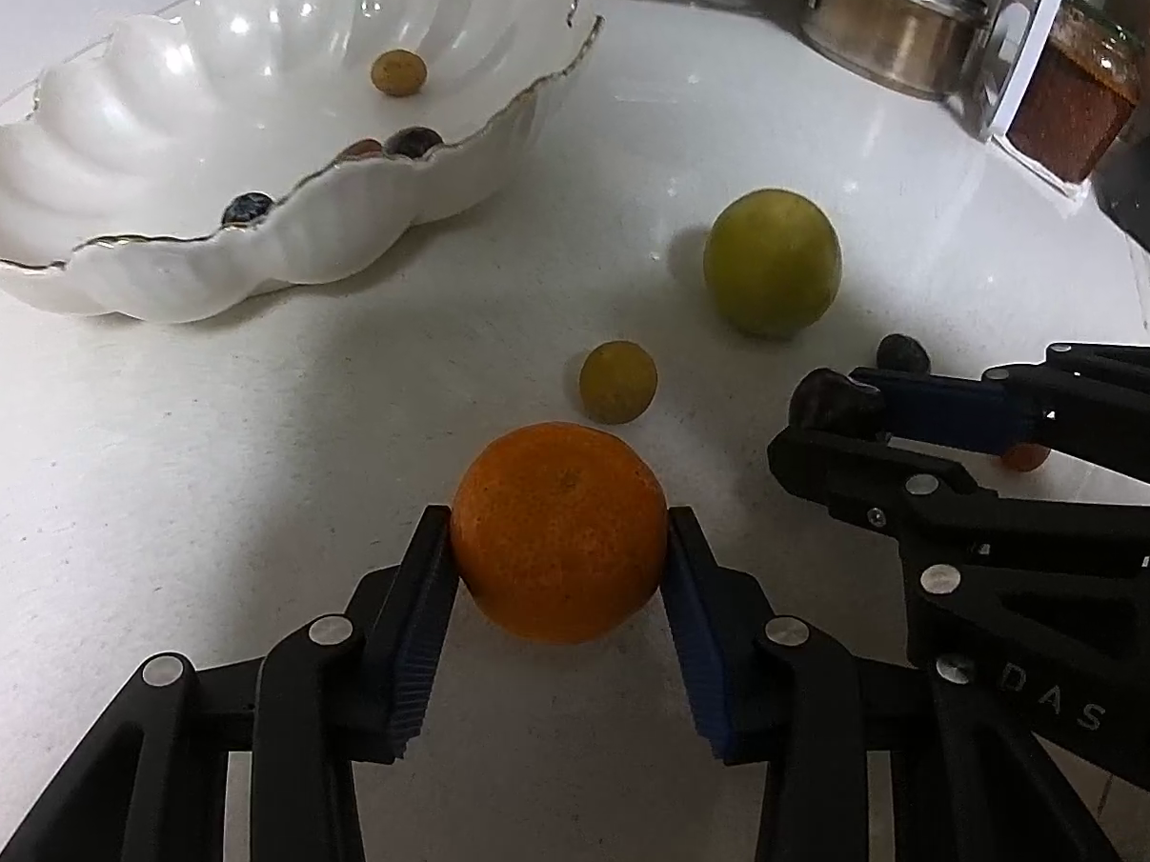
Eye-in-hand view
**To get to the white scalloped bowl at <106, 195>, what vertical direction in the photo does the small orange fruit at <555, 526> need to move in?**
Up.

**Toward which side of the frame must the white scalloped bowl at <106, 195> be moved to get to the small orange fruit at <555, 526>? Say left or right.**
Right.

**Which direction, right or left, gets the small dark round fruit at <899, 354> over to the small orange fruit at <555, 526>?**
Left.

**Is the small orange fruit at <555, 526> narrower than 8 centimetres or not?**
Yes.

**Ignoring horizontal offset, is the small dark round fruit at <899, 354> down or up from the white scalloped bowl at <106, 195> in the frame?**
Down.

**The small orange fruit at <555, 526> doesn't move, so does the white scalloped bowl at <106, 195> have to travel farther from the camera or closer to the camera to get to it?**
Closer.

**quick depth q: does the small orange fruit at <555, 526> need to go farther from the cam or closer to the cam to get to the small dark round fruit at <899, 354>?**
Farther.

